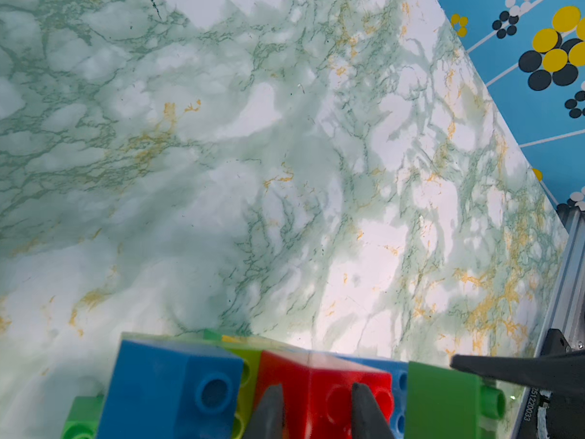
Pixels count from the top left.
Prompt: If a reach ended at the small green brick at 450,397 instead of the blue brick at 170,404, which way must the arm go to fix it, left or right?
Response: Left

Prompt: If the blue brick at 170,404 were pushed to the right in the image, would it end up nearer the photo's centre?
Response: Yes

